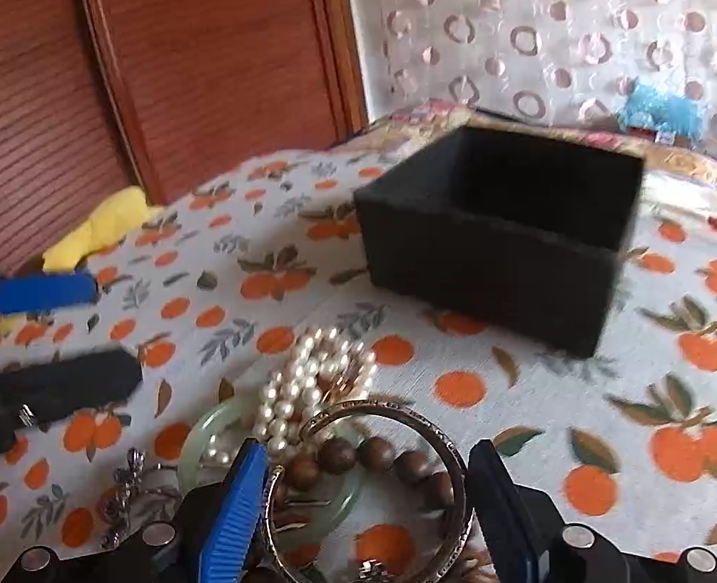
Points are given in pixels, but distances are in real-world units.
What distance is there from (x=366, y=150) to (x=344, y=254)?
37.06 inches

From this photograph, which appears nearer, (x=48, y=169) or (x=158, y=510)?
(x=158, y=510)

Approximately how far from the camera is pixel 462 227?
0.181m

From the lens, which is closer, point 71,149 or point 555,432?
point 555,432

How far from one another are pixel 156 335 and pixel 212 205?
0.582 feet

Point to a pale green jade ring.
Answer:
(331, 505)

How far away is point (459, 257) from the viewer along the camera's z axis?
0.193 metres

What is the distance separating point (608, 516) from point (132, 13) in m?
1.047

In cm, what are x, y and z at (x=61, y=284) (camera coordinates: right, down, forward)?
(-14.6, -0.8, 18.1)

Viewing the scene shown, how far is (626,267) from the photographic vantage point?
22.4cm

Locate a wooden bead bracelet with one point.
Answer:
(370, 467)

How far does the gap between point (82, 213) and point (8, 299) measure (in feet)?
2.475

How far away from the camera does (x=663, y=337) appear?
0.582ft

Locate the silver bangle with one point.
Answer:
(370, 502)

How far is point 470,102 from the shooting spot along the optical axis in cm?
199.8

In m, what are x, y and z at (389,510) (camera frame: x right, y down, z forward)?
(0.011, 0.077, 0.141)

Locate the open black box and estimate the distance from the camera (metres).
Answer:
[503,237], 0.170 metres

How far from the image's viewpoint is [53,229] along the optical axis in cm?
72.6

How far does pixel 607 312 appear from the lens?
0.520 ft

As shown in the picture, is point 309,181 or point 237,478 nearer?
point 237,478

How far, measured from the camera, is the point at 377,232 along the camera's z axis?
0.705 feet

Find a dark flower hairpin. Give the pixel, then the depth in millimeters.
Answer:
[130,488], 149 millimeters
